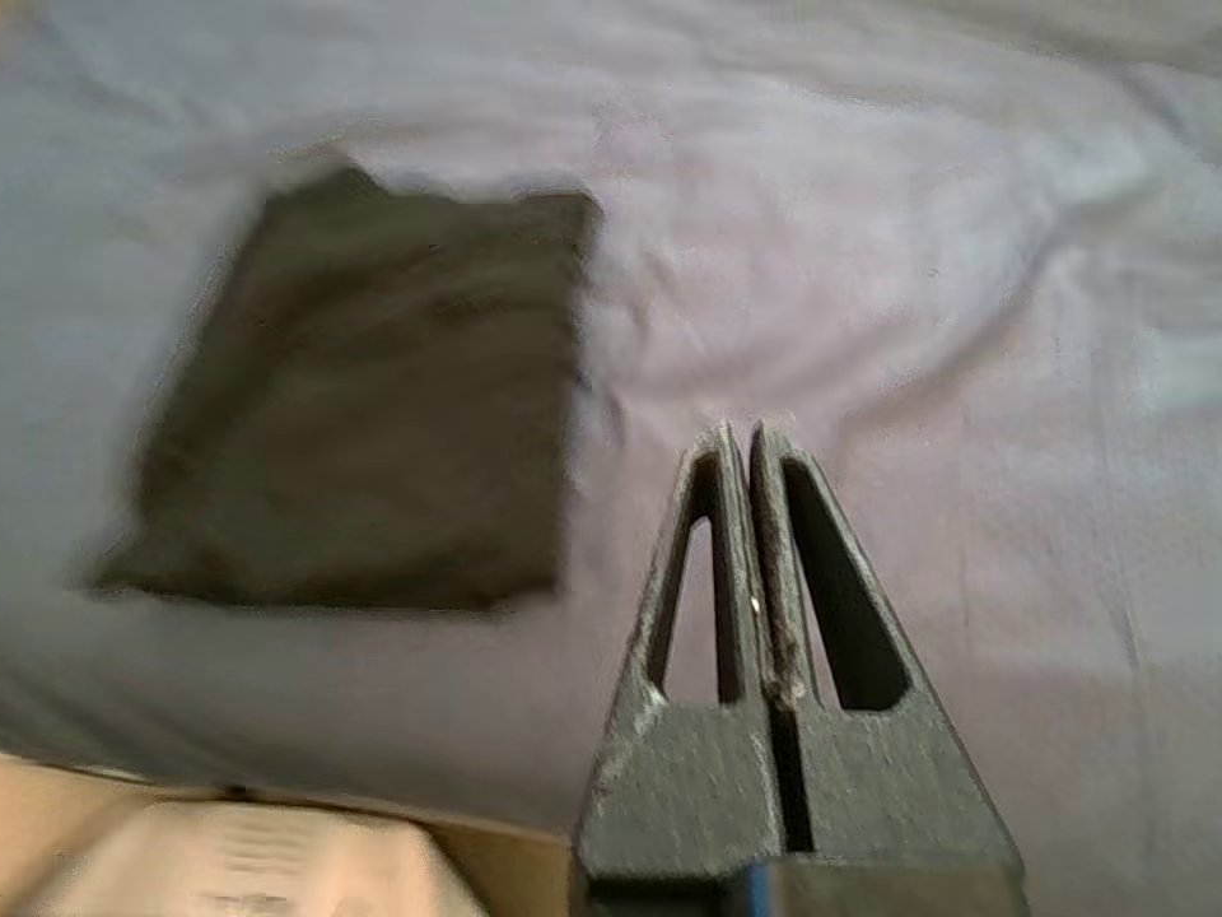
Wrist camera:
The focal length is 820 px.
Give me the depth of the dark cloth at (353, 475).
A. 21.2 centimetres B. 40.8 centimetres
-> B
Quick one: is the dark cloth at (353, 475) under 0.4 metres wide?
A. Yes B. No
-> A
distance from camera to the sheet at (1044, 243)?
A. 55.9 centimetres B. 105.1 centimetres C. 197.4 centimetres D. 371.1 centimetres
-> A
